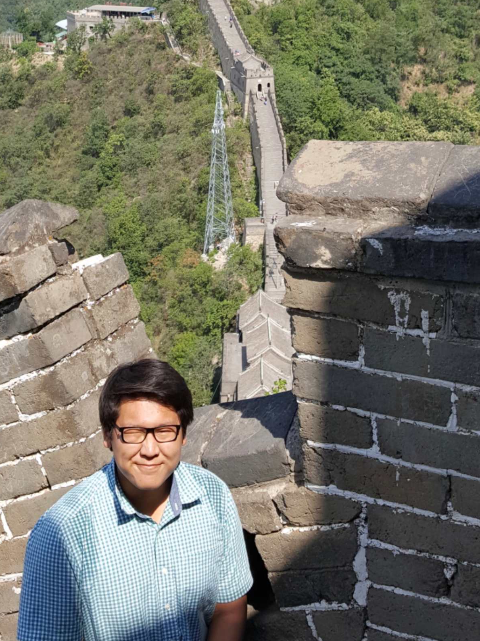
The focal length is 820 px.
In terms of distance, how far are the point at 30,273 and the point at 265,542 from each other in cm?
113

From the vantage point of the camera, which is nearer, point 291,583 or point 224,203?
point 291,583

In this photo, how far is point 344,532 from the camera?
2.52 m

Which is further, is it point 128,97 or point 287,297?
point 128,97

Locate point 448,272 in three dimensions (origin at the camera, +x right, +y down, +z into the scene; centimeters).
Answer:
(52, -12, 204)

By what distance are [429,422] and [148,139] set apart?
111ft

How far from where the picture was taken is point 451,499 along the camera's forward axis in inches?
90.2

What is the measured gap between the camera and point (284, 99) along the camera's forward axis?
1287 inches

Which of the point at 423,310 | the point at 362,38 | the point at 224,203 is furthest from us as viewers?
the point at 362,38

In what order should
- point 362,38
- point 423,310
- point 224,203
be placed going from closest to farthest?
point 423,310 → point 224,203 → point 362,38

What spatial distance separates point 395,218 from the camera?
2151 mm

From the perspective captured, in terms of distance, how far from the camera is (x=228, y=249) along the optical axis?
2885 cm

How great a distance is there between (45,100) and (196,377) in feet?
75.5

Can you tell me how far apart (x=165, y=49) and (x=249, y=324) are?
23784 millimetres

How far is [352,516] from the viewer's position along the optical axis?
2.48 metres

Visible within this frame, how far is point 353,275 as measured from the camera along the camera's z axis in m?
2.20

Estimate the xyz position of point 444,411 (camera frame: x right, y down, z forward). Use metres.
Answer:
(0.54, 0.24, 2.21)

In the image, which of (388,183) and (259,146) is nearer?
(388,183)

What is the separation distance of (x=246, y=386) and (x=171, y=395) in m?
14.3

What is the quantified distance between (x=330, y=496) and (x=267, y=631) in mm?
578

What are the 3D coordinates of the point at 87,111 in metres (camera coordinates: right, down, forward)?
(-7.27, -9.99, 38.94)

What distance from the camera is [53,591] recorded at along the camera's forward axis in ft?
6.56

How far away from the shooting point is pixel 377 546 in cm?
248
